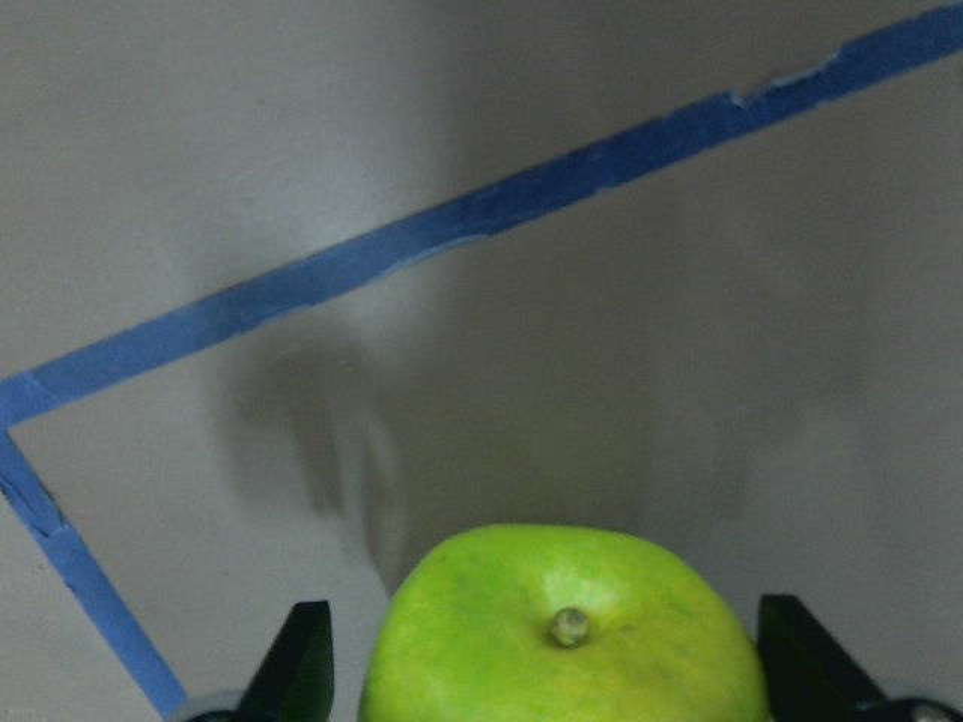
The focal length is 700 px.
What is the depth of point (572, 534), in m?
0.15
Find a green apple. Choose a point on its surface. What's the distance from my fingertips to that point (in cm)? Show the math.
Where the fingertips would meet: pixel (539, 613), depth ≈ 16.0 cm
Green apple: pixel (522, 623), depth ≈ 12.8 cm
Forward = object depth − fingertip depth = 12.8 − 16.0 = -3.2 cm
Right of the fingertips ≈ -0.6 cm
Down from the fingertips ≈ -1.0 cm
Straight-line distance = √(forward² + right² + down²) = √((-3.2)² + (-0.6)² + (-1.0)²) = 3.4 cm
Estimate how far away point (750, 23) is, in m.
0.14
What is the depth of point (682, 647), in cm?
12.4
